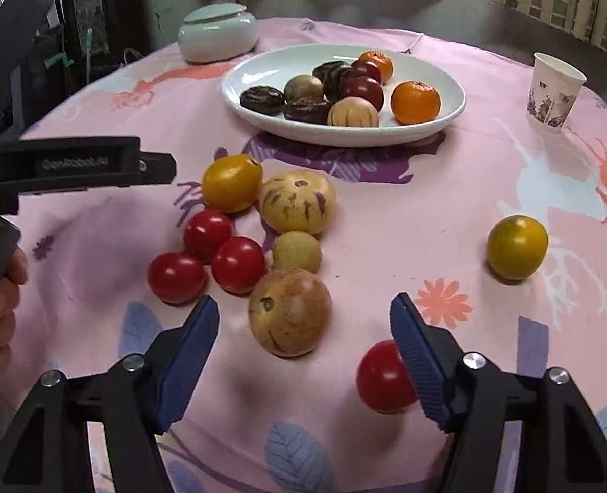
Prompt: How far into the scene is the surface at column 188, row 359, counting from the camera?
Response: 8.0 cm

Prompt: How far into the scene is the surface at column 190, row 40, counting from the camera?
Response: 39.5 cm

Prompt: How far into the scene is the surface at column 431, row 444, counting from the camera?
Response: 11.4 cm

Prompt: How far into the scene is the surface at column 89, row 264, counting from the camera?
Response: 18.5 cm

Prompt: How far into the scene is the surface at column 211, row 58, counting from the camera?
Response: 41.9 cm

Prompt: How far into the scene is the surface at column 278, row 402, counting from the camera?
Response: 13.3 cm

